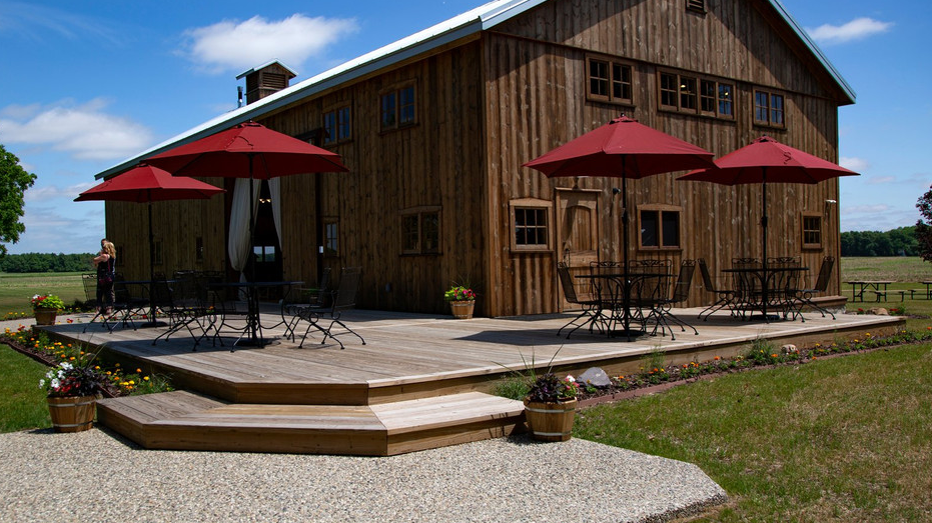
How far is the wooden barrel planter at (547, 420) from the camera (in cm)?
507.8
